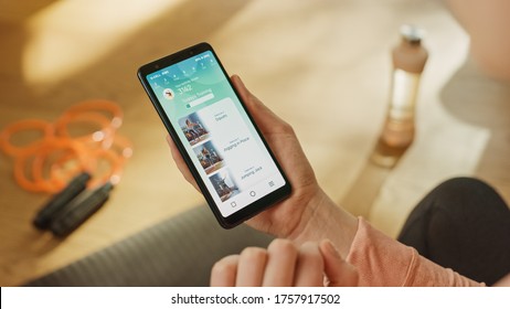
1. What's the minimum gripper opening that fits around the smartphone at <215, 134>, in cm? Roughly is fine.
6 cm
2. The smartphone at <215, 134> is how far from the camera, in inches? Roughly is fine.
32 in
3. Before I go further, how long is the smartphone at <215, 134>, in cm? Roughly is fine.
15 cm
